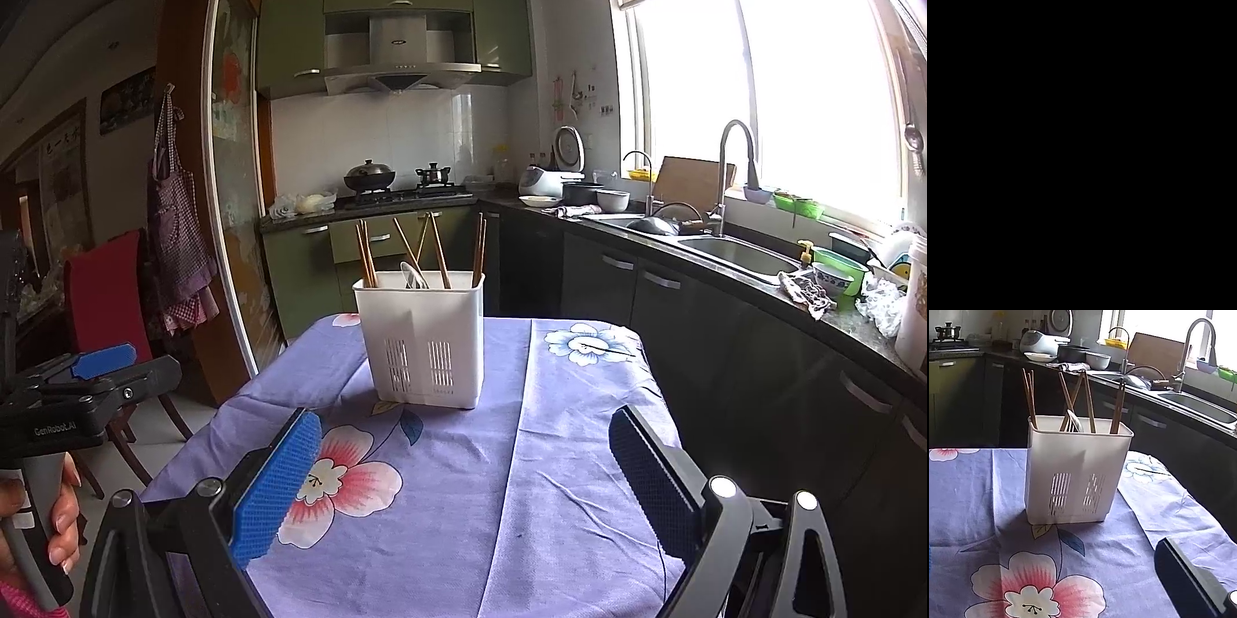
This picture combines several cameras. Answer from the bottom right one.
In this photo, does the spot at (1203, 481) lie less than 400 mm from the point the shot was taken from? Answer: nope
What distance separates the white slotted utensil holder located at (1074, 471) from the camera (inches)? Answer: 15.0 in
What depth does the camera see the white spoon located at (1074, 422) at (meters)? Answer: 0.391 m
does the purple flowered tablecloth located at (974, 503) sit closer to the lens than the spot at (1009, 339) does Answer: yep
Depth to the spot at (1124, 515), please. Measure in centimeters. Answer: 47.7 cm
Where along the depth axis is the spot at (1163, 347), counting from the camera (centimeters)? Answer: 147.8 cm
